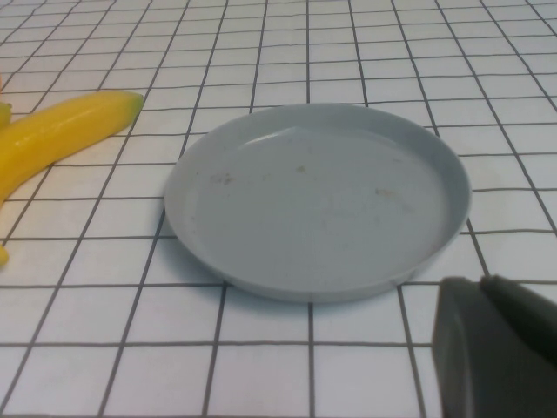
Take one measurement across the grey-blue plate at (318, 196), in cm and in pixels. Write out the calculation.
Real size ≈ 18.3 cm
Edges: (164, 202), (470, 202)
Size in the image = 470 − 164 = 306 px
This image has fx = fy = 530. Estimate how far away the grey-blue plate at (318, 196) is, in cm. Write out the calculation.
Depth = focal length × real size ÷ size in the image = 530 × 18.3 ÷ 306 = 31.7 cm
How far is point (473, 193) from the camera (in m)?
0.343
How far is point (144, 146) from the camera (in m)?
0.409
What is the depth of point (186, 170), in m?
0.358
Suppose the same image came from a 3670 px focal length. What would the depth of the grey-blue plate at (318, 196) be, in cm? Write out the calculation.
Depth = focal length × real size ÷ size in the image = 3670 × 18.3 ÷ 306 = 219.5 cm
